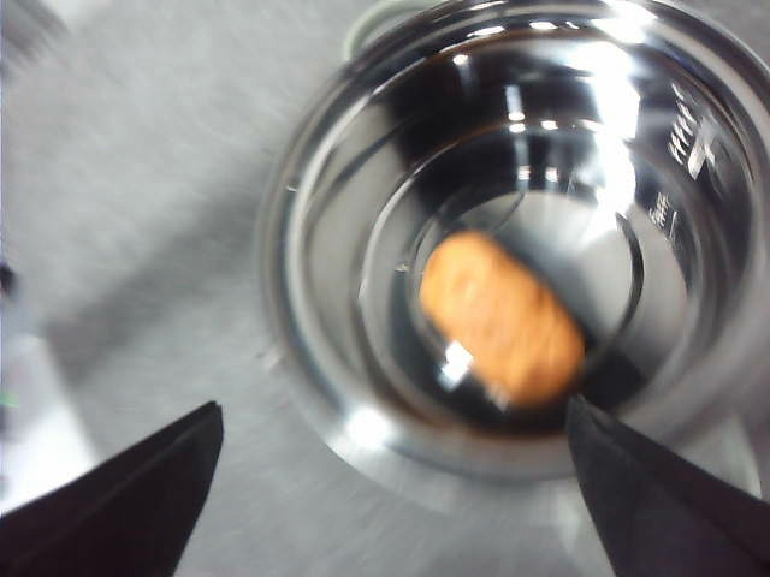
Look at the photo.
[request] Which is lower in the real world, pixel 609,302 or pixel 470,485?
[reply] pixel 609,302
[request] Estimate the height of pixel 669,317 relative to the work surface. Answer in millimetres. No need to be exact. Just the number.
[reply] 62
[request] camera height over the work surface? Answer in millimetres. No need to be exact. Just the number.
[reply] 350
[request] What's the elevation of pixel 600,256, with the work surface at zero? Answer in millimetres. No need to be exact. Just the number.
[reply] 43
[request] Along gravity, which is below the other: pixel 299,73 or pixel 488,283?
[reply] pixel 299,73
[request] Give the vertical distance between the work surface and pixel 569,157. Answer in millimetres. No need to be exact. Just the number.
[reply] 72
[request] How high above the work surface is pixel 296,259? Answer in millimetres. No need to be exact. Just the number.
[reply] 122
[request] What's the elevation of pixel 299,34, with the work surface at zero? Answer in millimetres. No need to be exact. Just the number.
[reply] 0
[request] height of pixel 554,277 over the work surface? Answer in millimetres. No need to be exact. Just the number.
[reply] 41
